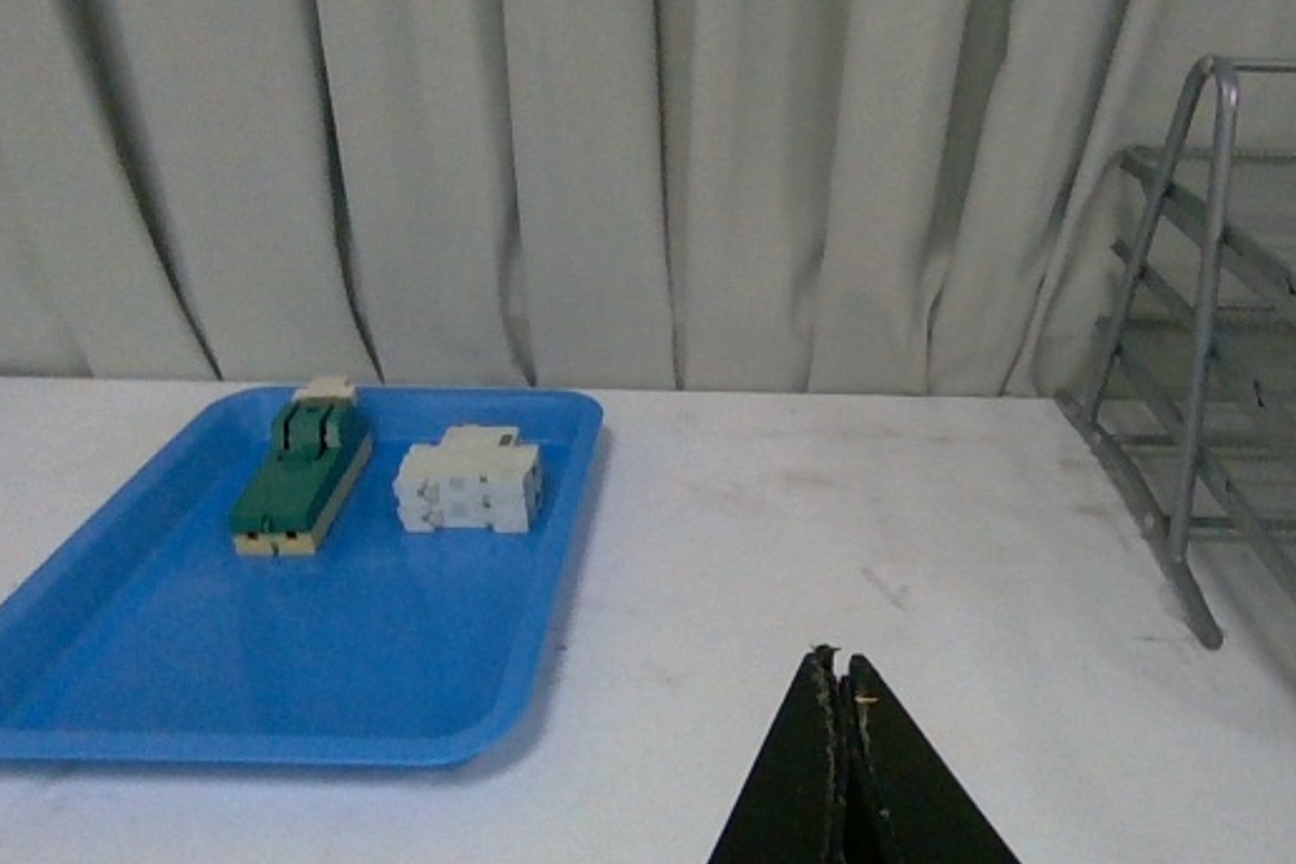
Roughly how far is the white component seen at <475, 480> from the green switch block seen at <300, 491> in the actual scene? In cm, please.
10.4 centimetres
Would you mind estimating how wide the green switch block seen at <300, 491> is? In cm, please.
5.5 centimetres
The white component seen at <475, 480> width? In cm, please.
8.0 centimetres
please estimate depth for the white component seen at <475, 480>
In cm, please.
57.7 centimetres
